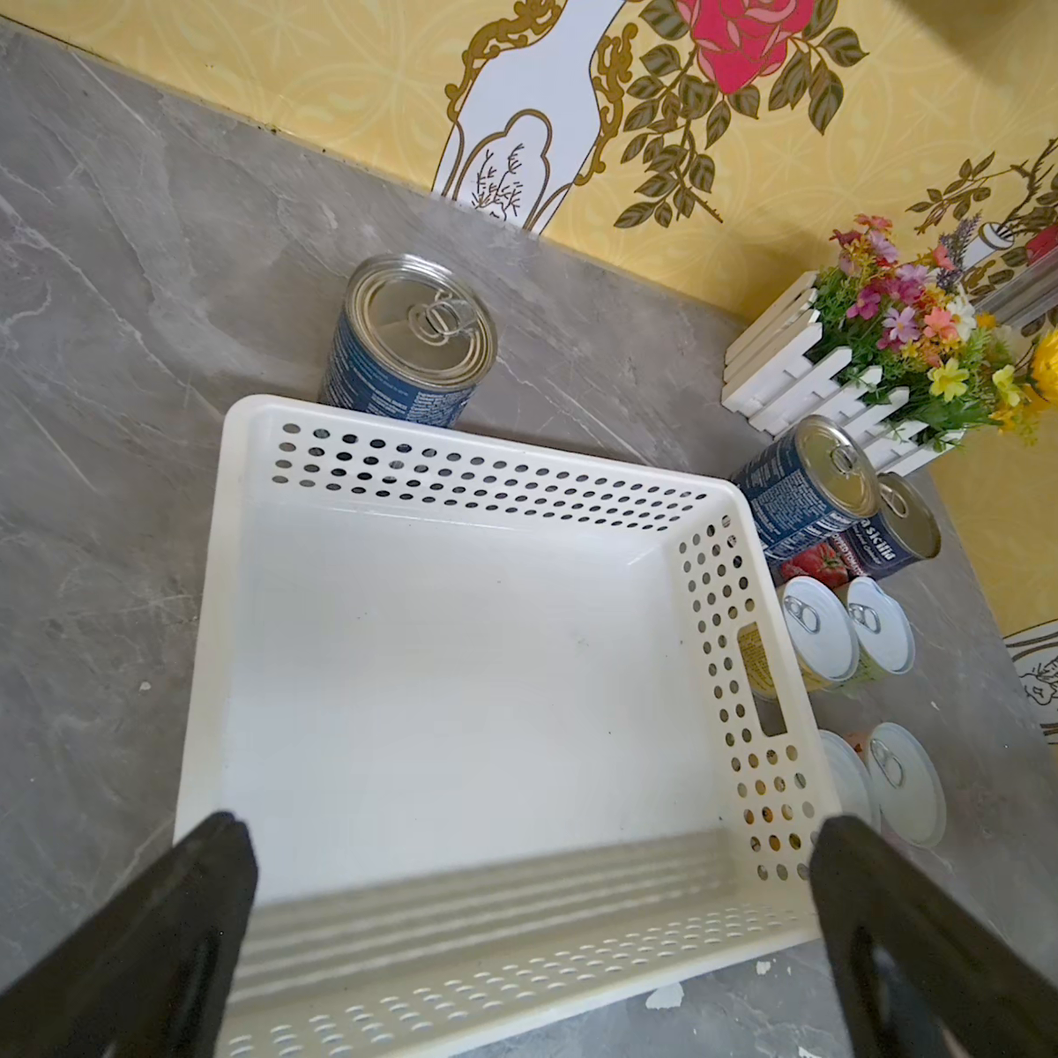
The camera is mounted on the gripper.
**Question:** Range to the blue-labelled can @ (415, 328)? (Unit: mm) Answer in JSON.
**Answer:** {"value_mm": 315}

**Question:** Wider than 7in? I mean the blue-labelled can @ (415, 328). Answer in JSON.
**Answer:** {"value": false}

